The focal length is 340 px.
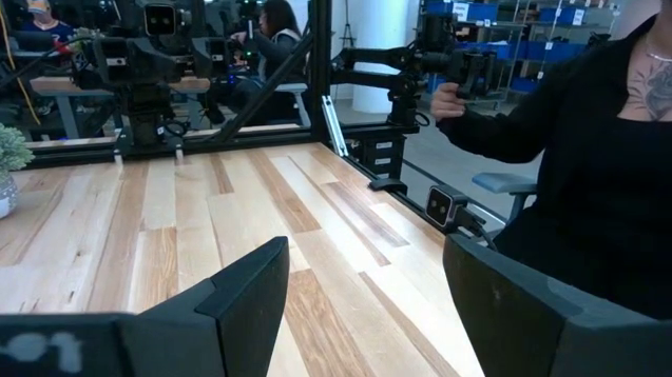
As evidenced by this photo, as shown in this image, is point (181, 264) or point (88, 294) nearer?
point (88, 294)

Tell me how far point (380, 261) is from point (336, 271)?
0.056 metres

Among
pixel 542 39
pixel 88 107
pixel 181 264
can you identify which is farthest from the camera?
pixel 542 39

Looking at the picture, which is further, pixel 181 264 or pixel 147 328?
pixel 181 264

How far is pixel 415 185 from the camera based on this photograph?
2.673 meters

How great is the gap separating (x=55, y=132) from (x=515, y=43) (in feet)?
16.173

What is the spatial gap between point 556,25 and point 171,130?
5.198m

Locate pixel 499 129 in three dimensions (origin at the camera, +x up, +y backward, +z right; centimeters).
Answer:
(11.9, -67.5, 32.5)

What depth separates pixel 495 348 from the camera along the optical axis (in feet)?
0.251

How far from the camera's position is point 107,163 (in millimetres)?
643

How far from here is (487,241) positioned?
41.0 cm

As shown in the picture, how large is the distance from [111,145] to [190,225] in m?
0.378

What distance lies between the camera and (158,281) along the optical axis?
35.1cm

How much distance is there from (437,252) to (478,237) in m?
0.055

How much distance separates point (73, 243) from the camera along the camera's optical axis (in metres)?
0.405

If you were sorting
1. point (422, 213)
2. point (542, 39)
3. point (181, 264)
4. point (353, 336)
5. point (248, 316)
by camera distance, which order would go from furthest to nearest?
point (542, 39) → point (422, 213) → point (181, 264) → point (353, 336) → point (248, 316)

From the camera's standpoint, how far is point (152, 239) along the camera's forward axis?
1.373 ft

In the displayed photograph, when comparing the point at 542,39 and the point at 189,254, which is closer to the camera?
the point at 189,254

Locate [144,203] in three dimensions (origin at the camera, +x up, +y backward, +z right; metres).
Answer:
(-0.023, -0.503, -0.283)

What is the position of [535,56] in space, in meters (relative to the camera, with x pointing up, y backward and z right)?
(1.718, -4.384, 2.587)

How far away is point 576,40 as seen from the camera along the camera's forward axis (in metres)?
4.281

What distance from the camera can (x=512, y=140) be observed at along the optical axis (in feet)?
2.217

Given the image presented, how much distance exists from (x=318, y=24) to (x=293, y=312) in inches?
23.91
